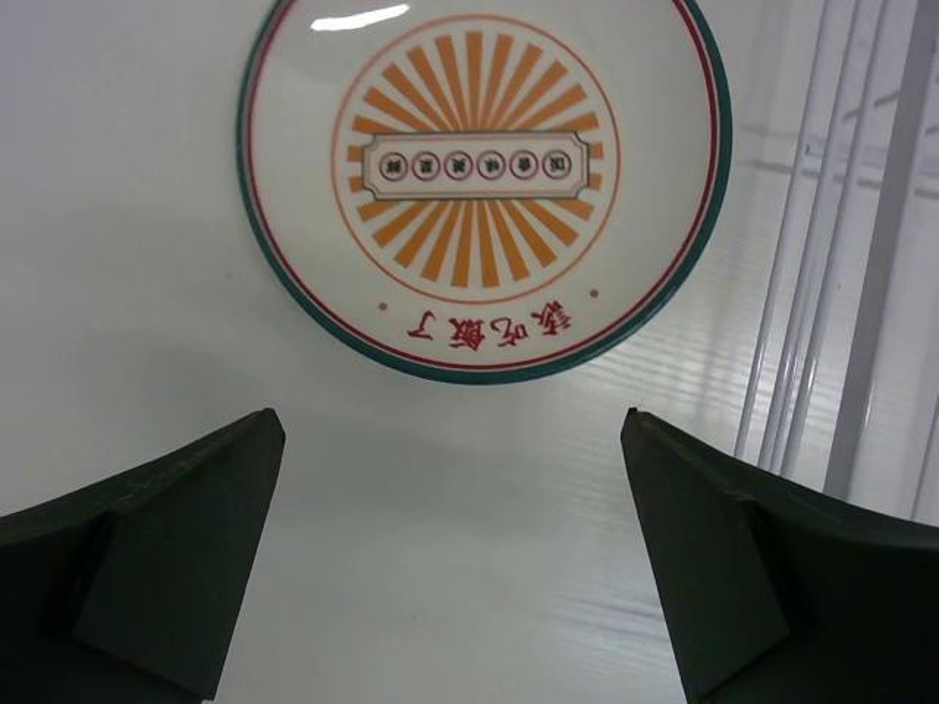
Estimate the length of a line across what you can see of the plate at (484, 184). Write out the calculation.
Physical span: about 19.5 cm
Edge pixels: (242, 192), (724, 192)
Apparent span = 724 - 242 = 482 px
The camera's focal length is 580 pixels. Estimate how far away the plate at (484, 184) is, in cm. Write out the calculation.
Depth = focal length * physical span / apparent span = 580 * 19.5 / 482 = 23.5 cm
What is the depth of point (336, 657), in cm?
25.7
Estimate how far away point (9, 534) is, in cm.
7.3
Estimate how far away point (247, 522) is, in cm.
12.8
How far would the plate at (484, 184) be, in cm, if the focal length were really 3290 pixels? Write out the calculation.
Depth = focal length * physical span / apparent span = 3290 * 19.5 / 482 = 133.1 cm
